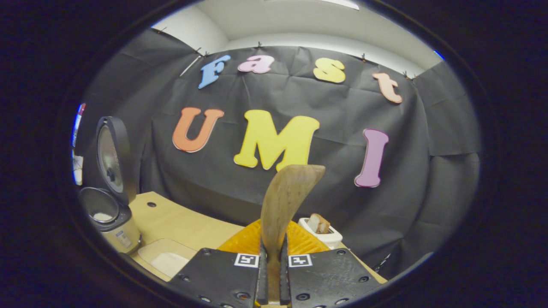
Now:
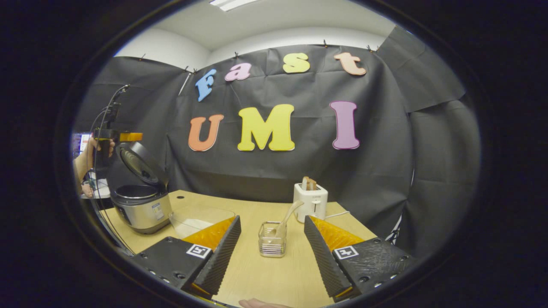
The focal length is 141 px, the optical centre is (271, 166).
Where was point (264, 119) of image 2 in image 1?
[278, 131]
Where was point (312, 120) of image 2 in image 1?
[337, 146]
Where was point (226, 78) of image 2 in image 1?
[239, 67]
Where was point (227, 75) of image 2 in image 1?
[241, 64]
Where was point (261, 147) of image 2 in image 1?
[265, 166]
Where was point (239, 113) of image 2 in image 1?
[246, 114]
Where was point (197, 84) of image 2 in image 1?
[203, 68]
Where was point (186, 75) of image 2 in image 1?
[195, 57]
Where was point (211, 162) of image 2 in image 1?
[195, 170]
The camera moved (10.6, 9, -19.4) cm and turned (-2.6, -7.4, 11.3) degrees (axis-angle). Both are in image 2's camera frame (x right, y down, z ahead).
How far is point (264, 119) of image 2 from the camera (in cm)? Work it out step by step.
Same point in image 1: (278, 131)
Lens distortion: too large to triangulate
Estimated depth ~ 80.6 cm
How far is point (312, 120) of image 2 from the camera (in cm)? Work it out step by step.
Same point in image 1: (337, 146)
Lens distortion: too large to triangulate
Estimated depth ~ 70.5 cm
